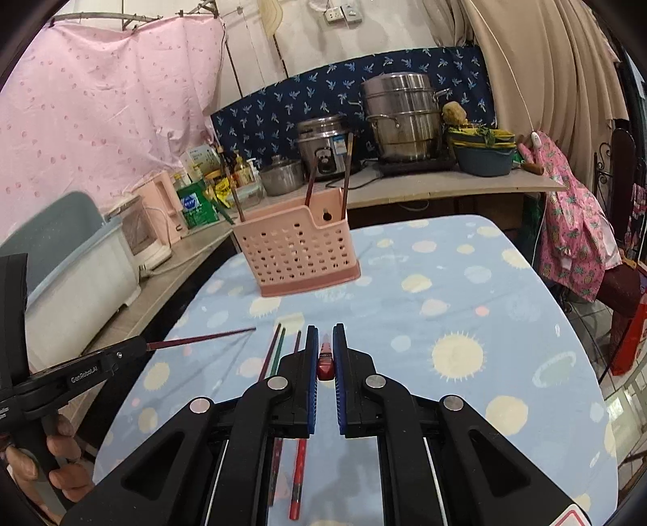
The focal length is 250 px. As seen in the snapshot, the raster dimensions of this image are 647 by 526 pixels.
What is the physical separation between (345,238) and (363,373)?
325mm

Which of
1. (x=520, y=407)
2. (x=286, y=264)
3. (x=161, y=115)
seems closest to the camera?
(x=520, y=407)

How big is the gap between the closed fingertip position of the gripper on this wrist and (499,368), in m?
0.216

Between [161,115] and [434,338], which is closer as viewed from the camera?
[434,338]

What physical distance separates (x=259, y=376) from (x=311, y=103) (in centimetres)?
118.6

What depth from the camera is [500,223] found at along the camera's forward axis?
706 mm

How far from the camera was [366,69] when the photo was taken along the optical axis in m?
0.863

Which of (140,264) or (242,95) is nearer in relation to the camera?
(140,264)

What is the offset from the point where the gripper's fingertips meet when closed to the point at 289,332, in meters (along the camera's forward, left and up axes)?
(0.230, 0.054, -0.052)

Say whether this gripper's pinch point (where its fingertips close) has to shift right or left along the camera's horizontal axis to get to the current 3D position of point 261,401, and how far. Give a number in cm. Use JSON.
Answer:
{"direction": "left", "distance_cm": 2.0}

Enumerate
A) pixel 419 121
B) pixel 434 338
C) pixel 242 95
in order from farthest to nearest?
1. pixel 242 95
2. pixel 419 121
3. pixel 434 338

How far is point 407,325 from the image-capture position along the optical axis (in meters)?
0.307

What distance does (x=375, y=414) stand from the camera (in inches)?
2.55

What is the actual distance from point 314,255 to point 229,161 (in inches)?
44.89

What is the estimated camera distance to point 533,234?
68.5 centimetres

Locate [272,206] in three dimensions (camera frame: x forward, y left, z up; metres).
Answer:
(0.425, 0.093, 0.116)

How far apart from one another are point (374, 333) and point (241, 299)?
0.275 m

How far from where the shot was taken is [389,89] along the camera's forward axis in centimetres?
63.6

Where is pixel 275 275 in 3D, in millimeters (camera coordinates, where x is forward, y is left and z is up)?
(430, 86, -6)

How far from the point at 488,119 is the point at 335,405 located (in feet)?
3.947

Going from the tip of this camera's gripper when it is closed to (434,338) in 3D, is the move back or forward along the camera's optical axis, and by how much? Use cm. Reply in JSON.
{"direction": "forward", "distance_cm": 14.8}

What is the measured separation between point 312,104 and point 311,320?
108.9cm

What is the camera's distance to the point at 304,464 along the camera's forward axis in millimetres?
191

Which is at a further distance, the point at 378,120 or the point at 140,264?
the point at 378,120

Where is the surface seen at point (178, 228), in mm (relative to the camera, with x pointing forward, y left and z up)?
(764, 513, 154)

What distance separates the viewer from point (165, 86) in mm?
749

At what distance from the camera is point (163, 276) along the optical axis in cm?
52.6
